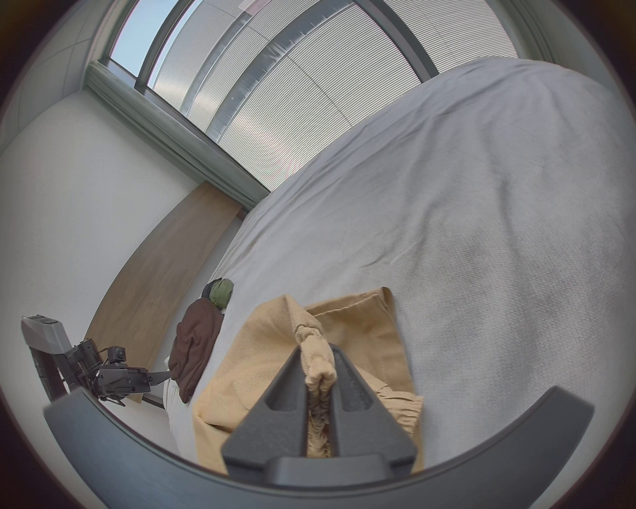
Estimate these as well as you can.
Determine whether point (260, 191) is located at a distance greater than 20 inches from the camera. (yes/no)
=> yes
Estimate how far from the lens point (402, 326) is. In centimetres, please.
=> 13.0 centimetres from the camera.
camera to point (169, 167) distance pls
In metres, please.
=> About 1.025 metres.
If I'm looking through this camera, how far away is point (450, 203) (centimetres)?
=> Point (450, 203) sits about 15.6 centimetres away.
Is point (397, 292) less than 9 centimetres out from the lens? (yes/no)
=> no
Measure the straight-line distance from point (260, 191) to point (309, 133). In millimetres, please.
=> 571 millimetres or so.
